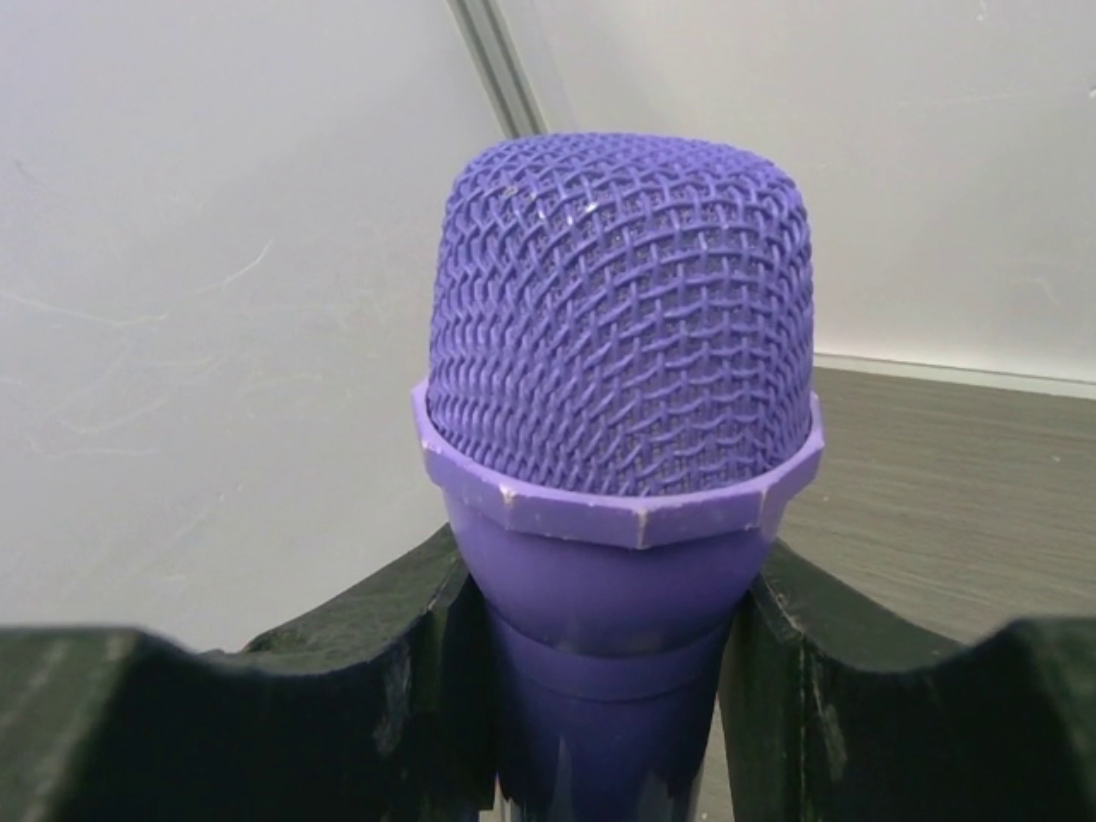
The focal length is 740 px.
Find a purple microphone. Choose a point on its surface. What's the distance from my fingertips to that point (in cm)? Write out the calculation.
Where the fingertips would meet: at (613, 510), depth ≈ 14.9 cm
Purple microphone: at (619, 423), depth ≈ 7.6 cm
Ahead = object depth − fingertip depth = 7.6 − 14.9 = -7.3 cm
Right of the fingertips ≈ 0.2 cm
Down from the fingertips ≈ -1.8 cm
Total distance = √(ahead² + right² + down²) = √((-7.3)² + 0.2² + (-1.8)²) = 7.5 cm
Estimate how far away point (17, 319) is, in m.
0.441
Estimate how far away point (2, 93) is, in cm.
42.1
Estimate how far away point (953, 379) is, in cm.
65.7
